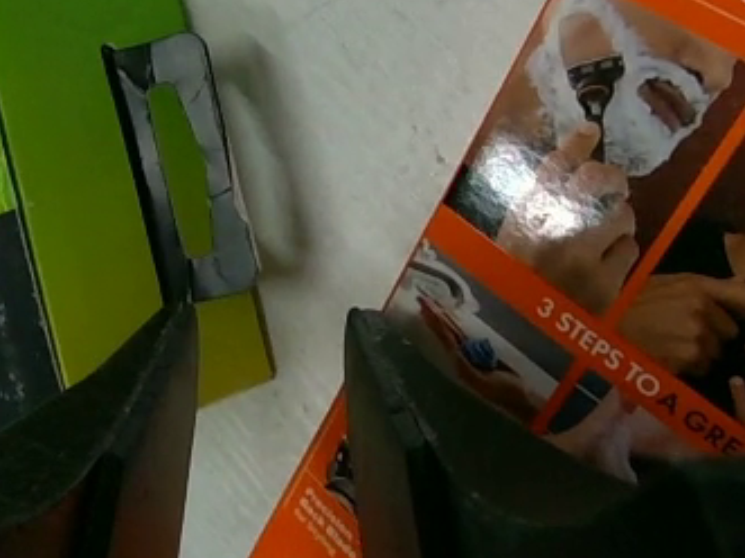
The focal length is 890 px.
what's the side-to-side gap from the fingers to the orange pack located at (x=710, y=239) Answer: About 5.9 centimeters to the right, I think.
